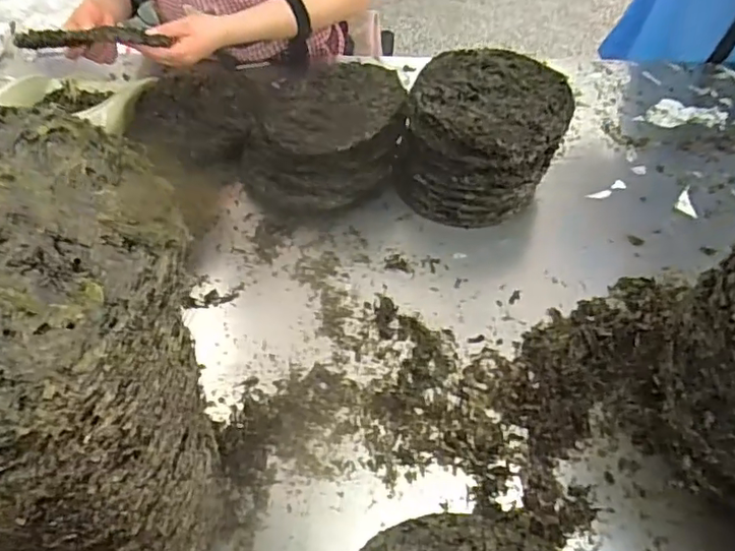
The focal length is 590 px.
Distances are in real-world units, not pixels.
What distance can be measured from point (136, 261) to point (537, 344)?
0.54 m

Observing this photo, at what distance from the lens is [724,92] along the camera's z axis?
1024 millimetres

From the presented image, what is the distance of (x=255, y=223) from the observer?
2.753 feet

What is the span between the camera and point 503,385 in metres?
0.69

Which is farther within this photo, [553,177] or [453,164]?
[553,177]

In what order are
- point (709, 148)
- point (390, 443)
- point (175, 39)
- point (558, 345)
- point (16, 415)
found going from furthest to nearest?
point (709, 148), point (175, 39), point (558, 345), point (390, 443), point (16, 415)

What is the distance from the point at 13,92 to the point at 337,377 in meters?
0.75

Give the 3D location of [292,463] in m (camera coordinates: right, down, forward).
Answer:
(-0.082, 0.204, 0.631)

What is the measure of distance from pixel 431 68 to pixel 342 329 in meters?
0.38

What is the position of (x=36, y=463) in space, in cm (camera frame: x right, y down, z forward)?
(-15.9, 9.0, 26.9)

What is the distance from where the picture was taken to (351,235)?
32.25 inches

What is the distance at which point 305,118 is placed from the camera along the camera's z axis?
2.654 ft

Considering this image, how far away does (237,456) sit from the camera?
0.63 meters

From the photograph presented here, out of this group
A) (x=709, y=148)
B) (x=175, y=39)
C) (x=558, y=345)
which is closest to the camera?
(x=558, y=345)

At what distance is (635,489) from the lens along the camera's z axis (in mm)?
623

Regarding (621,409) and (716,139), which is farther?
(716,139)

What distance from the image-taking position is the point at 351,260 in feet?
2.61

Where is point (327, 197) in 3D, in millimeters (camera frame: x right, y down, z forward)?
(-55, -107, 806)

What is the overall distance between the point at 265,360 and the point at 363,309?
0.14 metres

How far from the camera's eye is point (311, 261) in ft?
2.60

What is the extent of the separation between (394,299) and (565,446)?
260 millimetres

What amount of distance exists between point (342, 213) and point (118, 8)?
55.0cm

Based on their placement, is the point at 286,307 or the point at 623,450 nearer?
the point at 623,450
